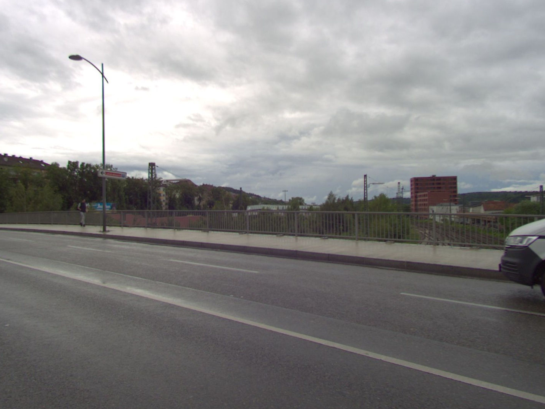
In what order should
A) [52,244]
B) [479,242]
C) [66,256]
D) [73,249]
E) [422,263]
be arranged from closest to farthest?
[422,263] → [66,256] → [479,242] → [73,249] → [52,244]

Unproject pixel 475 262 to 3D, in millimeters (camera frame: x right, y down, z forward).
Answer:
(4551, 1257, 9185)

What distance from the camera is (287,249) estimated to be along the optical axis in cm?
1152

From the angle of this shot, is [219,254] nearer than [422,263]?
No

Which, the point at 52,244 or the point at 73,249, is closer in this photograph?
the point at 73,249

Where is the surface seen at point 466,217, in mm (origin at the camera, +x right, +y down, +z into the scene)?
(5487, 351, 11535)

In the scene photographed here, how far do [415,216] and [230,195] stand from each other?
47.2m

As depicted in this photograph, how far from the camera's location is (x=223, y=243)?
13328 millimetres

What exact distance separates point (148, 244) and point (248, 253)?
17.6ft

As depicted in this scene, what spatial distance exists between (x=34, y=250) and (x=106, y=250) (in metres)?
2.30

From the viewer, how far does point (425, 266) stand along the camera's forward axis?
366 inches

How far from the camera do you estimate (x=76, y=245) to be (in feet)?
46.3

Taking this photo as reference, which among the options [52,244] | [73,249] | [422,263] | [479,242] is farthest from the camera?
[52,244]

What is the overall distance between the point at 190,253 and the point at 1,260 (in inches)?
203

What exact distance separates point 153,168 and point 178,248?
67.4 feet

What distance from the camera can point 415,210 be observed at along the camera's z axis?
489 inches

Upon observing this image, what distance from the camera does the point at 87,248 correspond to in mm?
12663

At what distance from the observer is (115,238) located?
17.1 metres

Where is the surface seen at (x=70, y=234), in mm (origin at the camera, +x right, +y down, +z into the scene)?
(-10896, 1602, 19571)

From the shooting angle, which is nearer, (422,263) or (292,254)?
(422,263)

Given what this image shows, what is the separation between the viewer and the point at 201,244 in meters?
13.6

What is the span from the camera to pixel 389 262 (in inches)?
384

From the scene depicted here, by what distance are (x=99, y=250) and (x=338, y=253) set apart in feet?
25.3
